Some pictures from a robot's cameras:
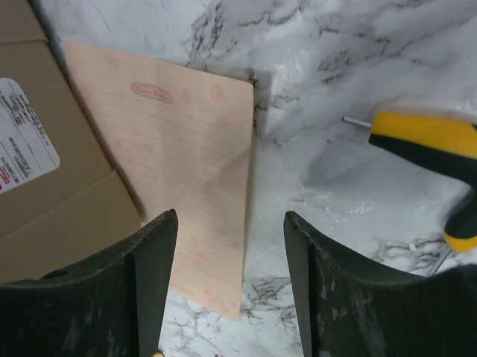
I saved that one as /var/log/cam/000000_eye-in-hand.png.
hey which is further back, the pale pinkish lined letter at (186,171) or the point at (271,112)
The pale pinkish lined letter at (186,171), it's more distant.

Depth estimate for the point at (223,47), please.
Estimated at 5.6 in.

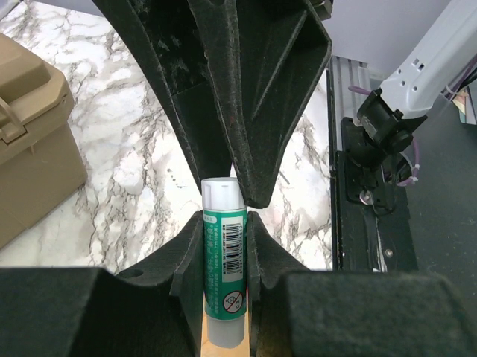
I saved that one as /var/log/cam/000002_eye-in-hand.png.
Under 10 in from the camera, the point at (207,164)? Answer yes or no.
Yes

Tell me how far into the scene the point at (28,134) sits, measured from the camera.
It's about 10.8 in away.

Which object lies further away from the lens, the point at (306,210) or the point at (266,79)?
My answer is the point at (306,210).

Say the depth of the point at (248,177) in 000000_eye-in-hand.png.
It's roughly 6.9 in from the lens.

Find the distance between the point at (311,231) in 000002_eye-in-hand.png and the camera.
The camera is 18.1 in from the point at (311,231) in 000002_eye-in-hand.png.

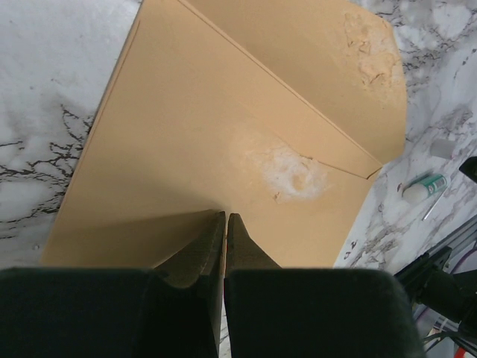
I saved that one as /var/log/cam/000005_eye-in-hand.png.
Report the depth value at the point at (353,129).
Close to 7.7 in.

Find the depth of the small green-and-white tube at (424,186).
Close to 11.8 in.

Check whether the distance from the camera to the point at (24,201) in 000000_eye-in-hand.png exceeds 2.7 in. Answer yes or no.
Yes

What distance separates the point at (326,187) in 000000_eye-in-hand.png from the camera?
The camera is 6.1 in from the point at (326,187) in 000000_eye-in-hand.png.

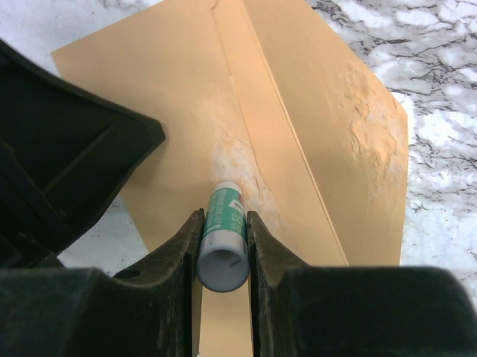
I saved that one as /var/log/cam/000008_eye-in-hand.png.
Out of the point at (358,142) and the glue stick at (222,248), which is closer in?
The glue stick at (222,248), I think.

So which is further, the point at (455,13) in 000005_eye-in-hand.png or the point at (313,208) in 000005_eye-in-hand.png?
The point at (455,13) in 000005_eye-in-hand.png is further.

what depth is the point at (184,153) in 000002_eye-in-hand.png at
About 5.2 in from the camera.

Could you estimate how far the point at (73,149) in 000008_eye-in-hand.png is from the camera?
Maybe 4.6 in.

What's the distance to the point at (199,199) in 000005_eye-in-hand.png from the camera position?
Roughly 5.5 in from the viewpoint.

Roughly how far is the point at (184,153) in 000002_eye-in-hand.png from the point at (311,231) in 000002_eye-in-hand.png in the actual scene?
Just about 14.4 in.

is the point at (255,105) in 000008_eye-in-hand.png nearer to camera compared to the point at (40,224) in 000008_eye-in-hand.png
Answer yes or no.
No

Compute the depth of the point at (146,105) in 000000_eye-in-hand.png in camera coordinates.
The camera is 7.2 in from the point at (146,105) in 000000_eye-in-hand.png.

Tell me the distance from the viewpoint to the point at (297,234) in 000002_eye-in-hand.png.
17.8 in.

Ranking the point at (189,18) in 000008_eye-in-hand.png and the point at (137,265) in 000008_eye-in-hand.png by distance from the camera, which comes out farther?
The point at (189,18) in 000008_eye-in-hand.png is further.

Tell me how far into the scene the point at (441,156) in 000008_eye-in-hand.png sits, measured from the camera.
The camera is 7.0 in from the point at (441,156) in 000008_eye-in-hand.png.

